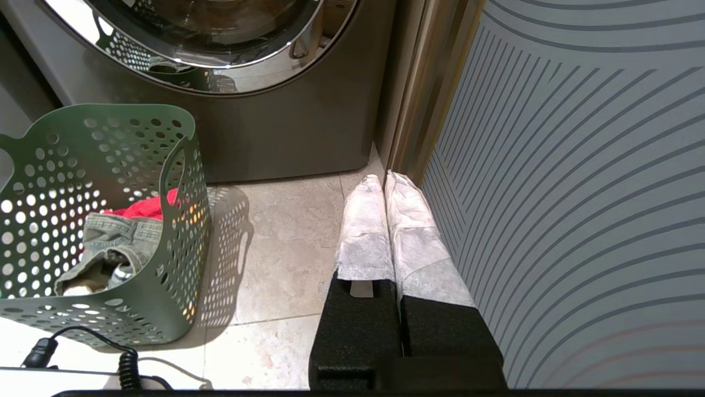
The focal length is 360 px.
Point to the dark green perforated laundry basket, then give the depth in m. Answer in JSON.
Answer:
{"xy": [110, 144], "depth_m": 0.714}

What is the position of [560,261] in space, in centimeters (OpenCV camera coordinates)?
(15.4, 4.9, 26.3)

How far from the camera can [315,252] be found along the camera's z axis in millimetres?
848

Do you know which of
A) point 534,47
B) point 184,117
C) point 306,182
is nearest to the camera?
point 534,47

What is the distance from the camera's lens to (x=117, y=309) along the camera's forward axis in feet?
1.602

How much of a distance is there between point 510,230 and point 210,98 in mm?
643

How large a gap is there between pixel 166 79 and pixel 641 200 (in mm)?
748

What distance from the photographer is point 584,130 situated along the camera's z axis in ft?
0.763

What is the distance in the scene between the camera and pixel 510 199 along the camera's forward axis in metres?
0.316

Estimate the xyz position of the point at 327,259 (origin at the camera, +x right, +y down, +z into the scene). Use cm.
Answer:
(-6.1, 14.9, 83.5)

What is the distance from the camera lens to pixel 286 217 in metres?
0.901

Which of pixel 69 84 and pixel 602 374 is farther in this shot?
pixel 69 84

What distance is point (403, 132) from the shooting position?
0.364m

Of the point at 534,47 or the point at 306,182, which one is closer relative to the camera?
the point at 534,47

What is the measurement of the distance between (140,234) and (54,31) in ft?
1.219

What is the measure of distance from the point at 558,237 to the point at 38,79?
938 millimetres

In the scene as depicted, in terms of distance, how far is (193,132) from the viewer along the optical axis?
2.035ft

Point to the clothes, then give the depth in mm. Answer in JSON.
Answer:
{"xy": [121, 231], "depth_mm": 635}

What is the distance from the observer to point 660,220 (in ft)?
0.625

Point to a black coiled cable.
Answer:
(127, 369)
